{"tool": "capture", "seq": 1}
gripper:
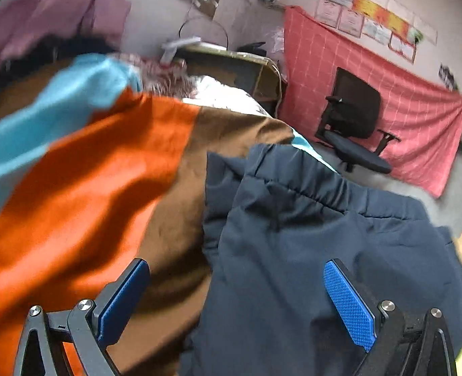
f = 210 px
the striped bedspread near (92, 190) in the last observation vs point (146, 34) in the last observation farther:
point (146, 34) in the last observation
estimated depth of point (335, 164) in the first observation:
150.3 centimeters
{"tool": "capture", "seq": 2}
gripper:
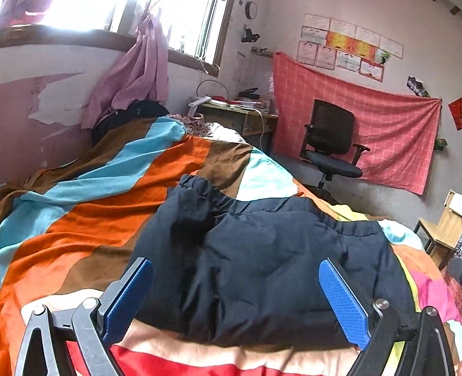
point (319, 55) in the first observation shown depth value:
124.7 centimeters
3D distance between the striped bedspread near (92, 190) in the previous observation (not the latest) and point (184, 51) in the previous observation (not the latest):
64.6 centimeters
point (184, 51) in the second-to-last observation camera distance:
59.7 centimeters
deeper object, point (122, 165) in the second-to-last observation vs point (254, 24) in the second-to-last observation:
point (254, 24) in the second-to-last observation
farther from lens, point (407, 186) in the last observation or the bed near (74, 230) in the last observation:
point (407, 186) in the last observation
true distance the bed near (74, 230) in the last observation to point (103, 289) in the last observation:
17.2 centimeters
